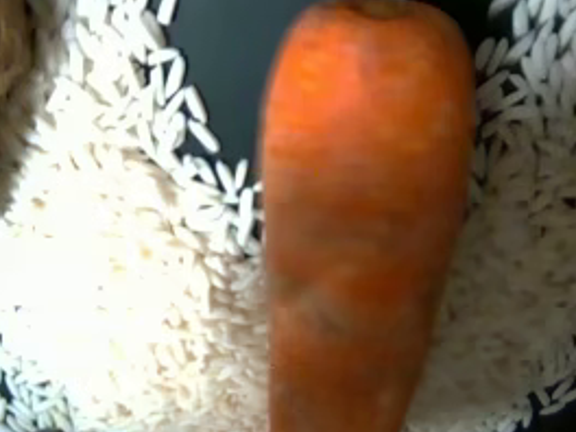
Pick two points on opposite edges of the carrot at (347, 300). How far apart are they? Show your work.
True size ≈ 2.6 cm
Endpoints: (266, 295), (438, 306)
Size in the image = √((438 - 266)² + (306 - 295)²) = 172 px
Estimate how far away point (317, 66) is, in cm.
8.9
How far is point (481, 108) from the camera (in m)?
0.114
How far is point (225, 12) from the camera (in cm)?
10.7
